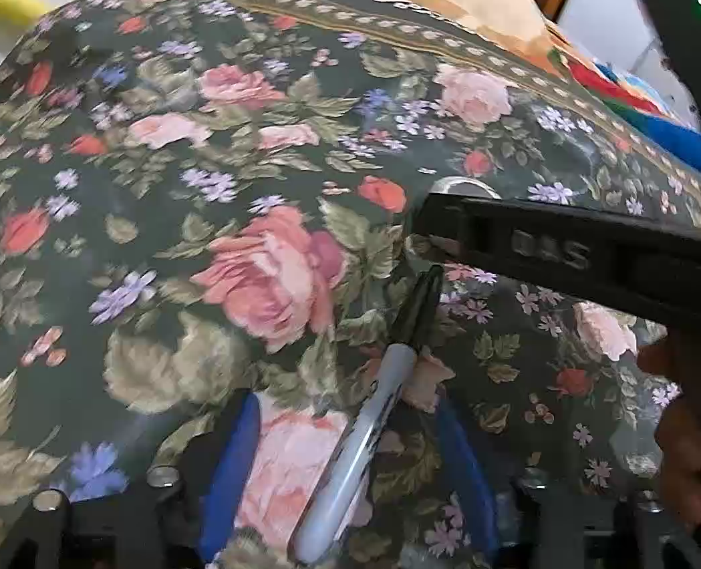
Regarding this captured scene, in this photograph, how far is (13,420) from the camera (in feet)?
0.283

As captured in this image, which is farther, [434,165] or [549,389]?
[434,165]

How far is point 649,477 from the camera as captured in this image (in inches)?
5.47

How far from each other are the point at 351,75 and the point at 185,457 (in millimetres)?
264

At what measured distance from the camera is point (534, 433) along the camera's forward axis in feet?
0.486

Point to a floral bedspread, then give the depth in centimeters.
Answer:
(95, 211), 15.3 centimeters

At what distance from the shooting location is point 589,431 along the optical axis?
0.499 feet

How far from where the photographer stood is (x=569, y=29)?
137.3 centimetres

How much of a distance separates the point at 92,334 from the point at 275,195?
0.094m

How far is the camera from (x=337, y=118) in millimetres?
250

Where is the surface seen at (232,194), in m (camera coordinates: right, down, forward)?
(-0.054, -0.042, 0.181)

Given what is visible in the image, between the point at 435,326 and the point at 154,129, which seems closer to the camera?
the point at 435,326

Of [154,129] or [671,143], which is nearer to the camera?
[154,129]

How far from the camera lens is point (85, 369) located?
105 millimetres

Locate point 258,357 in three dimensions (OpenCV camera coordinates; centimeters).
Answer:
(-2.9, 2.3, 12.5)

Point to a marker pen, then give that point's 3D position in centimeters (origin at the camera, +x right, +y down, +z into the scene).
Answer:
(373, 413), at (0.8, 4.4, 13.6)

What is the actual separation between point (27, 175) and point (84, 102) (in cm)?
7.8

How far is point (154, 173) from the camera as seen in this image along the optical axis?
0.581 ft

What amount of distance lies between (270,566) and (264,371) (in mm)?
63
